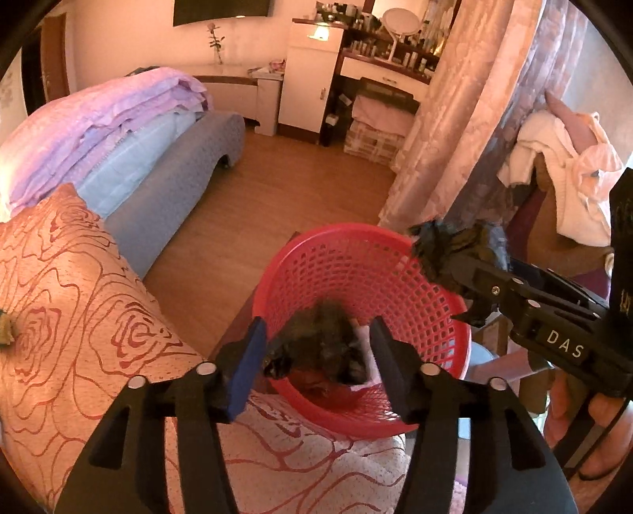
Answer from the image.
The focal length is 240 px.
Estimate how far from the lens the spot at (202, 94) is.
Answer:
about 31.6 in
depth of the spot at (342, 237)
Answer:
about 10.1 in
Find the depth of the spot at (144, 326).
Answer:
about 4.6 in
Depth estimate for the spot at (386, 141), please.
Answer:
about 50.9 in
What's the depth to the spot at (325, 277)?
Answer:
about 11.3 in
